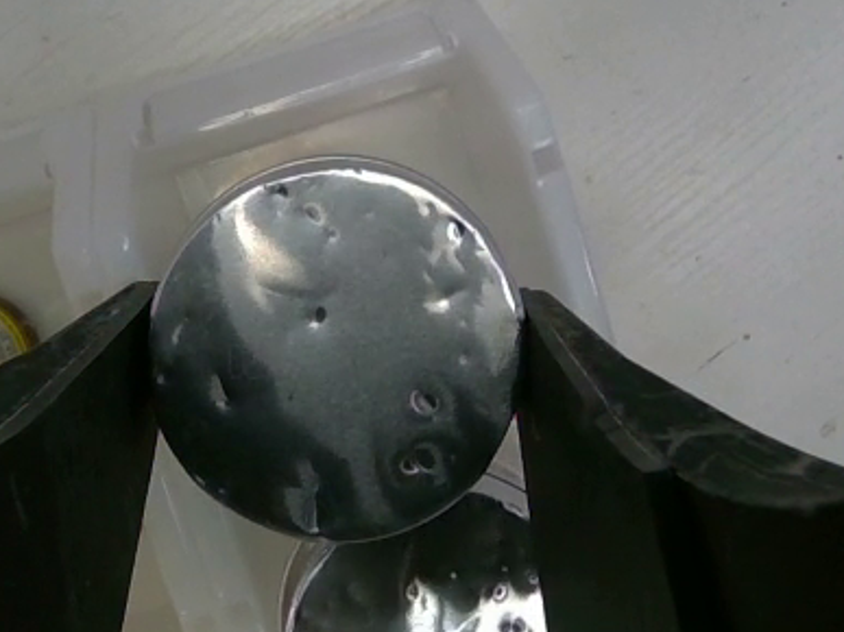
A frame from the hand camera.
What's the round silver metal lid located at (336, 312)'s width? (in inches) Answer: 2.1in
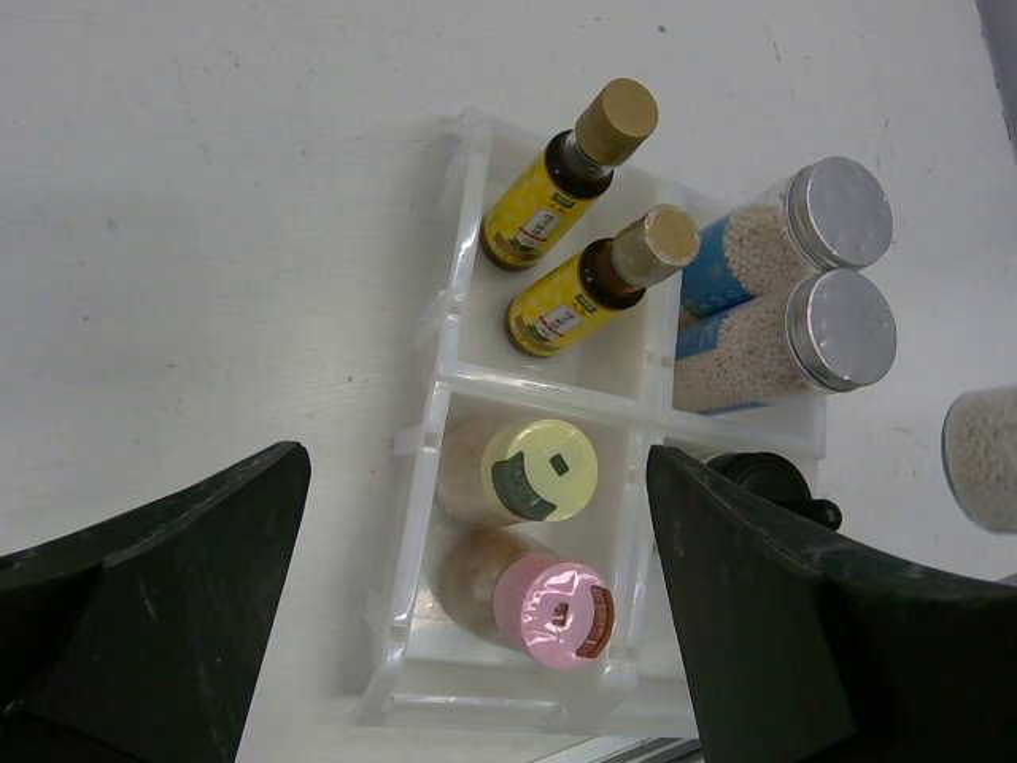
What's the yellow-capped bottle located at (566, 178)'s width? (in inches) Answer: 1.3in
